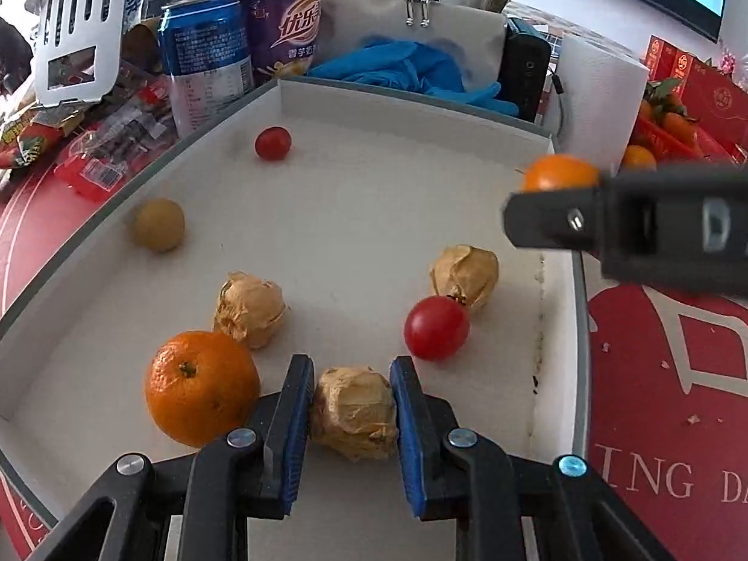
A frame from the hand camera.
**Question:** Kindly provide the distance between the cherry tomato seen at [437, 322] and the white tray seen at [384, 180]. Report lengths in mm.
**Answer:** Approximately 116 millimetres.

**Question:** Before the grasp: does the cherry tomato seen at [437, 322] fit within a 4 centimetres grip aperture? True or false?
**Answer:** True.

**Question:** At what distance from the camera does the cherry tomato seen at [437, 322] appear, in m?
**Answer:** Estimated at 0.122 metres.

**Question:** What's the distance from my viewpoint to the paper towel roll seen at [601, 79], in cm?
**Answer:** Roughly 19.5 centimetres.

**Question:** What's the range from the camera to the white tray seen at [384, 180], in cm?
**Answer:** The white tray seen at [384, 180] sits about 21.3 centimetres away.

